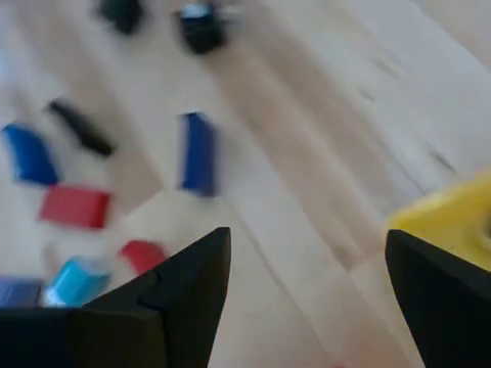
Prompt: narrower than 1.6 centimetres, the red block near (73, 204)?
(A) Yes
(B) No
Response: (B) No

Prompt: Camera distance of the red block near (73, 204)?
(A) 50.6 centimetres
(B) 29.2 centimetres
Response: (B) 29.2 centimetres

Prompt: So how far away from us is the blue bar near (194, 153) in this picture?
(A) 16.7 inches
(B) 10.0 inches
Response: (B) 10.0 inches

